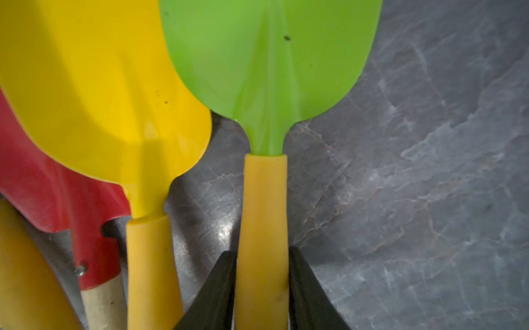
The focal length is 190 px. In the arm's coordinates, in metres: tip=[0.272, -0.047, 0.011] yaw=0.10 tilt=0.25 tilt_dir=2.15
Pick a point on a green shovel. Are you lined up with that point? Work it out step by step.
Green shovel: pixel (269, 63)
Spot straight below the gripper: (261, 264)
Error right in the picture: about 0.003 m
Error up in the picture: about 0.088 m
Picture right, in the arm's axes = (cos(yaw), sin(yaw)) = (cos(0.10), sin(0.10)) = (0.995, 0.100)
Picture up, in the arm's axes = (-sin(yaw), cos(yaw)) = (-0.100, 0.995)
Move = error right * picture right + error up * picture up = 0.003 * (0.995, 0.100) + 0.088 * (-0.100, 0.995) = (-0.006, 0.088) m
Target = tip + move = (0.272, -0.047) + (-0.006, 0.088) = (0.266, 0.041) m
Distance to move = sqrt((-0.006)^2 + 0.088^2) = 0.088 m
Lined up (within 0.02 m)? 0.088 >= 0.02, so no
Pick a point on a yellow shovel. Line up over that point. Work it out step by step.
Yellow shovel: pixel (100, 86)
Spot straight below the gripper: (261, 264)
Error right in the picture: about -0.070 m
Error up in the picture: about 0.080 m
Picture right, in the arm's axes = (cos(yaw), sin(yaw)) = (cos(0.10), sin(0.10)) = (0.995, 0.100)
Picture up, in the arm's axes = (-sin(yaw), cos(yaw)) = (-0.100, 0.995)
Move = error right * picture right + error up * picture up = -0.070 * (0.995, 0.100) + 0.080 * (-0.100, 0.995) = (-0.078, 0.073) m
Target = tip + move = (0.272, -0.047) + (-0.078, 0.073) = (0.194, 0.026) m
Distance to move = sqrt((-0.078)^2 + 0.073^2) = 0.107 m
Lined up already (within 0.02 m)? 0.107 >= 0.02, so no
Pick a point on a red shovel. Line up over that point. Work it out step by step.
Red shovel: pixel (43, 185)
Spot straight below the gripper: (261, 264)
Error right in the picture: about -0.124 m
Error up in the picture: about 0.032 m
Picture right, in the arm's axes = (cos(yaw), sin(yaw)) = (cos(0.10), sin(0.10)) = (0.995, 0.100)
Picture up, in the arm's axes = (-sin(yaw), cos(yaw)) = (-0.100, 0.995)
Move = error right * picture right + error up * picture up = -0.124 * (0.995, 0.100) + 0.032 * (-0.100, 0.995) = (-0.127, 0.019) m
Target = tip + move = (0.272, -0.047) + (-0.127, 0.019) = (0.145, -0.028) m
Distance to move = sqrt((-0.127)^2 + 0.019^2) = 0.128 m
Lined up already (within 0.02 m)? 0.128 >= 0.02, so no
